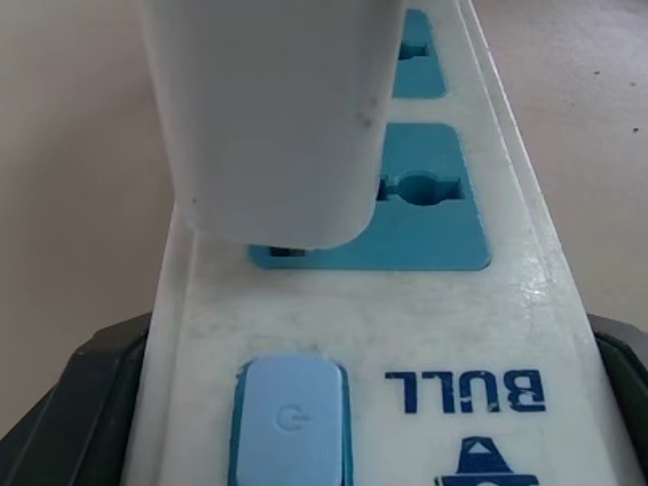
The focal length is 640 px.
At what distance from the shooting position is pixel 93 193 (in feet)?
0.461

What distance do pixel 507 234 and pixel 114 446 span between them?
0.203 ft

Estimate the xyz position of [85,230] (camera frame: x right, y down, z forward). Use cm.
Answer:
(-5.1, -0.3, 13.2)

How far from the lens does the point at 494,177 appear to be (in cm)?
10.4

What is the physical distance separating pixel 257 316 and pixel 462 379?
0.027 m

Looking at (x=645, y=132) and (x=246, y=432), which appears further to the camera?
(x=645, y=132)

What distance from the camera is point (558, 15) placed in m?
0.218

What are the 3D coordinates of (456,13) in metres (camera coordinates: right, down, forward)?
(0.028, -0.049, 0.141)

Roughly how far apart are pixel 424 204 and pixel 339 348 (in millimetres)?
36

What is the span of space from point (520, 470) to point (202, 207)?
0.047 m

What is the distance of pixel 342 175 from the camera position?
7.2 centimetres

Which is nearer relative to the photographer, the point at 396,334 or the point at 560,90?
the point at 396,334

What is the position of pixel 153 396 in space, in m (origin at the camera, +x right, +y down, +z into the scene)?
(-0.021, 0.019, 0.075)

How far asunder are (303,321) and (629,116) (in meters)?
0.136

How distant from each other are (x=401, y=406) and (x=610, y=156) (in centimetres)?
11.7

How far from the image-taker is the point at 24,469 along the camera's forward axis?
2.41 inches

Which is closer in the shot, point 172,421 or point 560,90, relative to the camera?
point 172,421

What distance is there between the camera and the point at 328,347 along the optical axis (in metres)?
0.080

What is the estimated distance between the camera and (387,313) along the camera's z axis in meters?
0.084

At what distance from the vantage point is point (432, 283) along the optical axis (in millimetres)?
88

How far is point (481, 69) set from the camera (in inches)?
4.96
